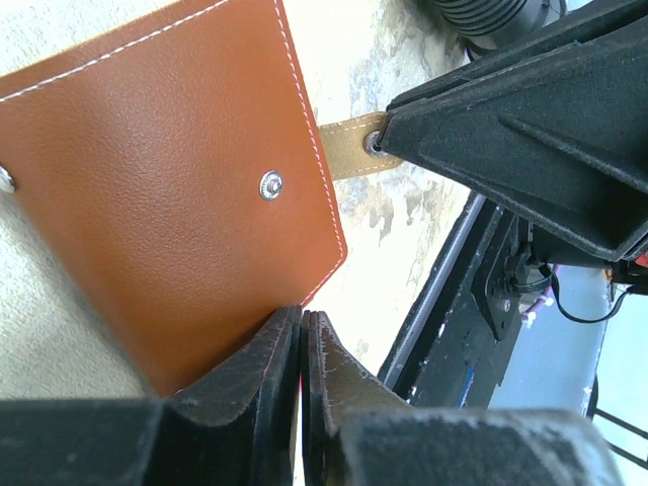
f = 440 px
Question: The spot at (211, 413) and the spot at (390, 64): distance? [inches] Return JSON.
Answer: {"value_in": 7.4}

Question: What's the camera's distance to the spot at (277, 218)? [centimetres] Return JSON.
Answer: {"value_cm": 13.1}

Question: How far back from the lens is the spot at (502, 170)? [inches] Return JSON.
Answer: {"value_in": 5.3}

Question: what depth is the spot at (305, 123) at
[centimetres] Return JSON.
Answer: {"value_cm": 12.8}

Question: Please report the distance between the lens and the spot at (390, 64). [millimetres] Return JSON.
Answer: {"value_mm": 207}

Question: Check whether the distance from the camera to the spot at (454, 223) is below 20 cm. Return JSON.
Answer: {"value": false}

